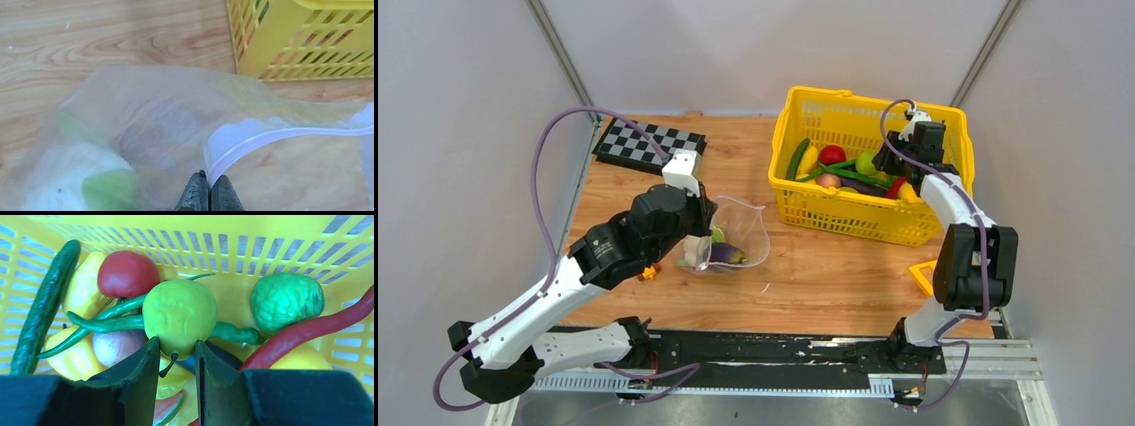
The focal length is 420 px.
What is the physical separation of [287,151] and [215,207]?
0.377m

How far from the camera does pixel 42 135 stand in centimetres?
42.8

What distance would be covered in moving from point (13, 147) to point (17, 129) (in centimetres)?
1.8

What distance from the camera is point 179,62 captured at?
48.7 centimetres

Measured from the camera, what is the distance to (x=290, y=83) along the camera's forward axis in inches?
19.74

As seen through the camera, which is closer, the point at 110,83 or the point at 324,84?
the point at 110,83

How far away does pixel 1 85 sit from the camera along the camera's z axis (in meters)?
0.448

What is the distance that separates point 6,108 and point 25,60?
0.186ft

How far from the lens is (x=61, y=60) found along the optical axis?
467mm

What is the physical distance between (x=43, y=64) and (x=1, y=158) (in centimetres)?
10.8

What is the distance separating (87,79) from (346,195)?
0.318 meters

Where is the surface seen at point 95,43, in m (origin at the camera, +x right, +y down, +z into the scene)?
(-0.101, -0.068, 0.479)

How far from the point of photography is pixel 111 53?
478 mm

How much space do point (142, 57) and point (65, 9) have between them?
10.2 cm

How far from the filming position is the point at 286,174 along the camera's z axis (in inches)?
18.19

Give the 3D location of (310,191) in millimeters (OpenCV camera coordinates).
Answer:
(140, 97, 460)

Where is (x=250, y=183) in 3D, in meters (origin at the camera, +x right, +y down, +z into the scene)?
(0.070, 0.086, 0.453)

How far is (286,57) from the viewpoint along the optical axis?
401mm

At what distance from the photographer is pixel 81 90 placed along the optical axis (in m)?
0.453
